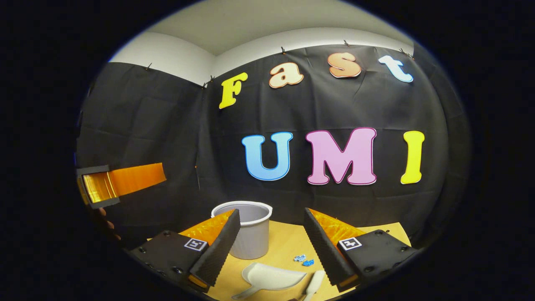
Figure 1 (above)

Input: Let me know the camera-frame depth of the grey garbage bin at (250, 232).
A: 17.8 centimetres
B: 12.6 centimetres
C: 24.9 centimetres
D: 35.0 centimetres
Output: D
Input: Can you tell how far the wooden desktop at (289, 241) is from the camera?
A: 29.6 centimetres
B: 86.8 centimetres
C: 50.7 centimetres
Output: C
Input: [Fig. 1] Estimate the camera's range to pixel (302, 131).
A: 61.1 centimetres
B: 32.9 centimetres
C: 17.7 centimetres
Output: A
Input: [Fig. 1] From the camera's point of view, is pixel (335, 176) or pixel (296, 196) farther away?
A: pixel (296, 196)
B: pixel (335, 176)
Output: A
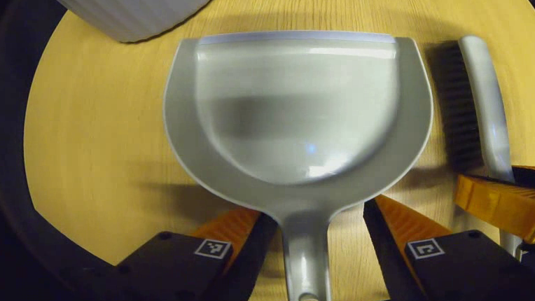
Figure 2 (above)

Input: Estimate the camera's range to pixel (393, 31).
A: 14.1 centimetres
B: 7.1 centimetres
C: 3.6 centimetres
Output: A
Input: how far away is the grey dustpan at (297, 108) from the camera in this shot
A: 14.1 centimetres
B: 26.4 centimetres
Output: A
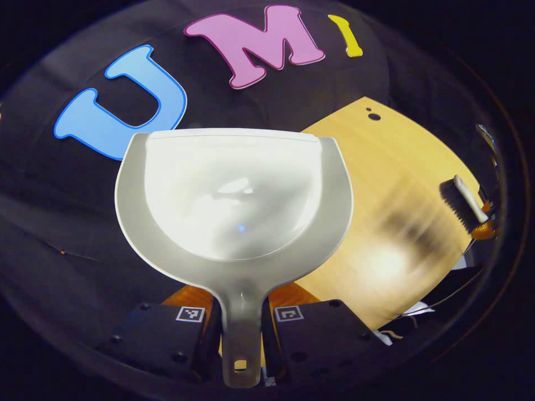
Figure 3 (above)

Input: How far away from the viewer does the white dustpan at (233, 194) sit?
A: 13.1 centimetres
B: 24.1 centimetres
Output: A
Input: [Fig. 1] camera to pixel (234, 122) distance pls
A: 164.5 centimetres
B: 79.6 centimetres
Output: B
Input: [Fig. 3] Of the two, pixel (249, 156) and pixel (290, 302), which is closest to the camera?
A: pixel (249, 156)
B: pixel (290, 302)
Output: B
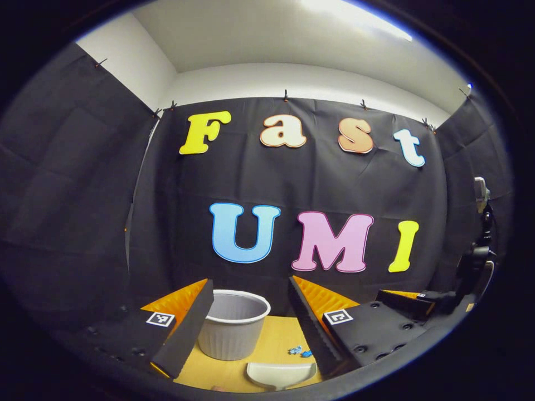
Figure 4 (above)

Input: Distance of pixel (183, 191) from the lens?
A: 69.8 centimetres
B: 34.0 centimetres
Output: A
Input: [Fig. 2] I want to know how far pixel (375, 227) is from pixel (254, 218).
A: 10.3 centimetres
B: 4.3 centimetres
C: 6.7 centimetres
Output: C
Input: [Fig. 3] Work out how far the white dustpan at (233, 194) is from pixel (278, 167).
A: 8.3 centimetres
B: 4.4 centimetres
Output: B
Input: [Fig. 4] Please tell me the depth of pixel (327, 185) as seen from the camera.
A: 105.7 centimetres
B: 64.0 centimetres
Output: B
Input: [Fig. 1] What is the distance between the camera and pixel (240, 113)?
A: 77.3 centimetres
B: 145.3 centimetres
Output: A
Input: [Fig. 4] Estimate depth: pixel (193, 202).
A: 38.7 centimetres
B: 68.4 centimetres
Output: B
